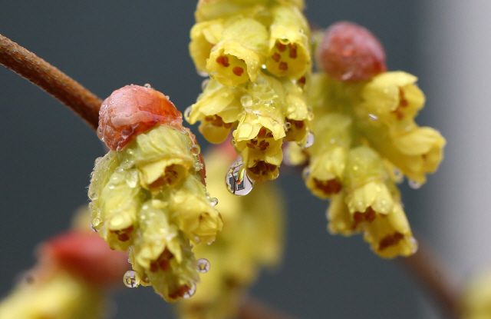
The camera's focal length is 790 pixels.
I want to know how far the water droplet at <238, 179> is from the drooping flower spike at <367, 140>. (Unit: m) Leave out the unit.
0.021

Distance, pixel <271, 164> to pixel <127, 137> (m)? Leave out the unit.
0.015

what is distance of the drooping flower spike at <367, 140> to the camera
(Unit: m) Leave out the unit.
0.099

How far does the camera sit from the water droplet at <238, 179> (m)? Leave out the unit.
0.086

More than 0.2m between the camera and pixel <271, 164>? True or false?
false

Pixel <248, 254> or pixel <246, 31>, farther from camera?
pixel <248, 254>

